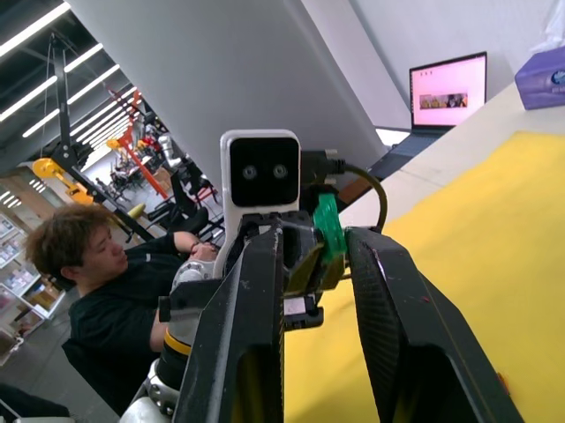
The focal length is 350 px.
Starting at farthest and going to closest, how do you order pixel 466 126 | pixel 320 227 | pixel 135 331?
pixel 135 331
pixel 466 126
pixel 320 227

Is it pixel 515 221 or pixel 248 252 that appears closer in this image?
pixel 248 252

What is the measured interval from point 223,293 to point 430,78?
4.481 ft

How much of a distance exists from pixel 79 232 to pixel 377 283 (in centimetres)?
99.3

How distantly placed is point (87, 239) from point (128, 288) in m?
0.186

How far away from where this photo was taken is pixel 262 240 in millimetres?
86

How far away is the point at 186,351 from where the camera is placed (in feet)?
0.994

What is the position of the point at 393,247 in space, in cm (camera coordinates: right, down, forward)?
(2.5, 0.9, 7.9)

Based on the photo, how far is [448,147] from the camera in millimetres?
606

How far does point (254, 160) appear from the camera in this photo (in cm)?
19.8

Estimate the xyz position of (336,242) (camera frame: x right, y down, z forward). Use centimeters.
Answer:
(1.5, 1.0, 9.9)

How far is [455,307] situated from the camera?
0.216 feet

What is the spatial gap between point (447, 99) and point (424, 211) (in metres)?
0.890

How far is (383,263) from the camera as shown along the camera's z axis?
0.074 metres

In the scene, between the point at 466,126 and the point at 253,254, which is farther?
the point at 466,126

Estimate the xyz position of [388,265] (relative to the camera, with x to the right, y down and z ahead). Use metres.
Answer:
(0.022, 0.012, 0.073)

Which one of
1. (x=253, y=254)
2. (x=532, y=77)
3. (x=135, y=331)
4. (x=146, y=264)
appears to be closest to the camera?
(x=253, y=254)

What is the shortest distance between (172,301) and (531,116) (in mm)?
598

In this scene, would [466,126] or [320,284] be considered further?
[466,126]

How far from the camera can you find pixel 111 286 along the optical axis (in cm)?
97.5

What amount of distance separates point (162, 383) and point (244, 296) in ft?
1.005

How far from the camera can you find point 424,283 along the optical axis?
0.228 feet

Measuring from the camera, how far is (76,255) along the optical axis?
89.4 cm
